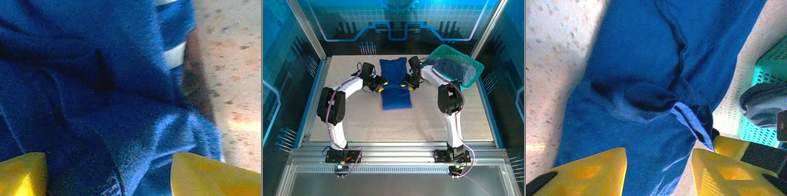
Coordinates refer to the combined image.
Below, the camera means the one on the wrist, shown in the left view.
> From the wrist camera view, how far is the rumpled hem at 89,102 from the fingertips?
Roughly 3.1 cm.
